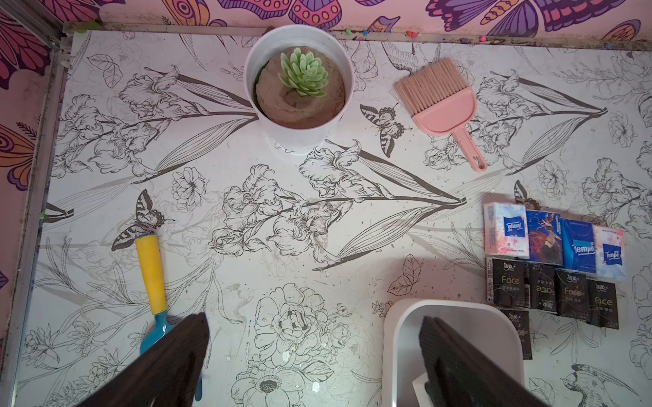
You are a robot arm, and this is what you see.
- How far off are the gripper fingertips from the white plant pot located at (299, 140) (mm)?
- around 234 mm
- Along the tool's pointing axis, how far past the tip is the pink brush located at (440, 105) (mm)?
- around 357 mm
- Which way must you shift to be aligned with the pink brush located at (440, 105): left or right?
- right
- tell me up or down in the wrist image to point at the pink brush located at (440, 105)
- up
